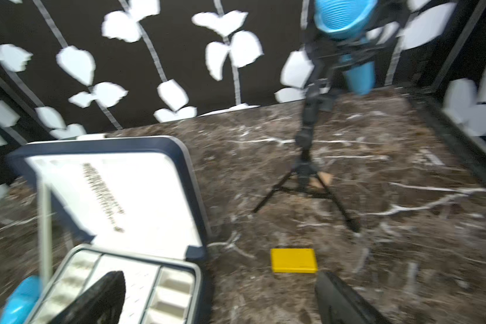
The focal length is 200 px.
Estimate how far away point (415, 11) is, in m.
0.418
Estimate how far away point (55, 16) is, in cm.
47.7
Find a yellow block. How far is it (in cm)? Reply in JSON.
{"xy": [289, 259], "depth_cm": 29.5}
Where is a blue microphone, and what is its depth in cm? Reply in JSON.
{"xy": [345, 4], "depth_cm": 18.1}
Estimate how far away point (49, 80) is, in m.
0.599
